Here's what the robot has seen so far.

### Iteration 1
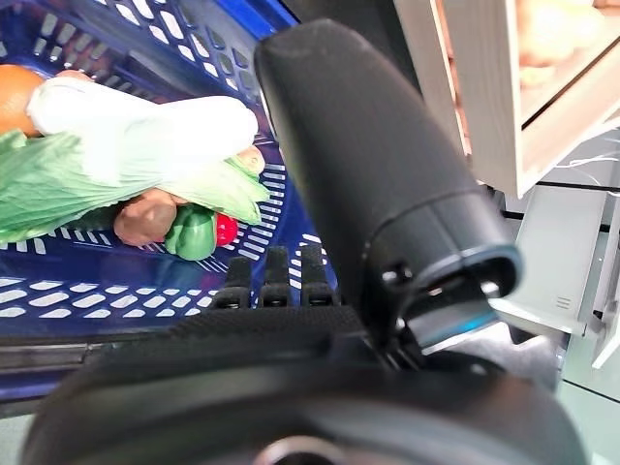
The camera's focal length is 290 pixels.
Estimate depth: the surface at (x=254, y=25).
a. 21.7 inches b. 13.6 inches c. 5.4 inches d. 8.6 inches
d
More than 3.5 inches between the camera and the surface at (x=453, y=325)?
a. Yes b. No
b

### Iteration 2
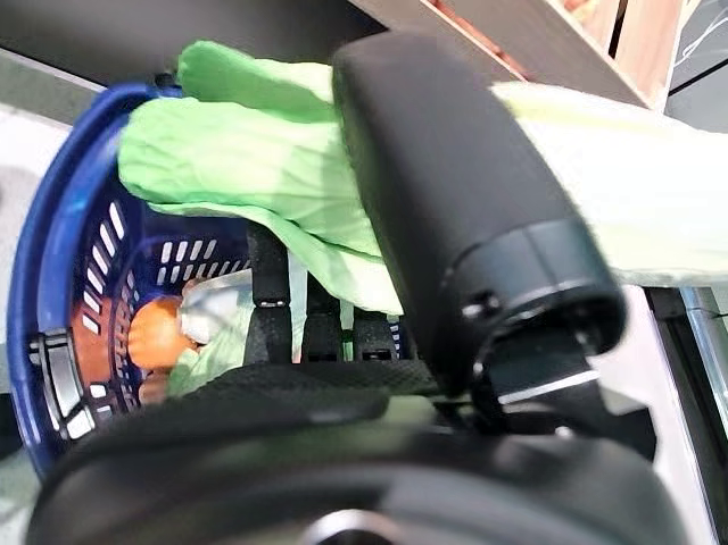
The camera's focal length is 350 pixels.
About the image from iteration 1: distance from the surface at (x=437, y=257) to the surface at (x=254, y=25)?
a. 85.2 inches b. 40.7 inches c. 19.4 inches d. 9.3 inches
d
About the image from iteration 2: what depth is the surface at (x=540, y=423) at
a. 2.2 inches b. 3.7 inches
a
